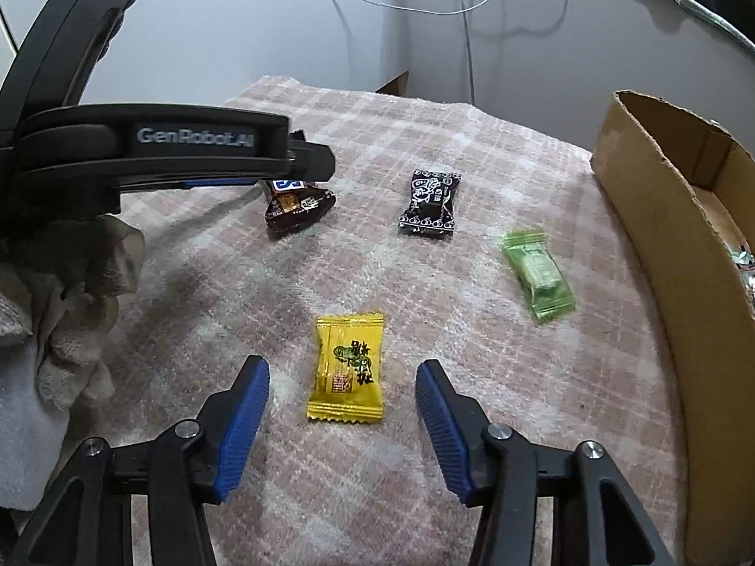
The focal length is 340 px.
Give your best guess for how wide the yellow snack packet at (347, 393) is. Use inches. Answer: 0.9
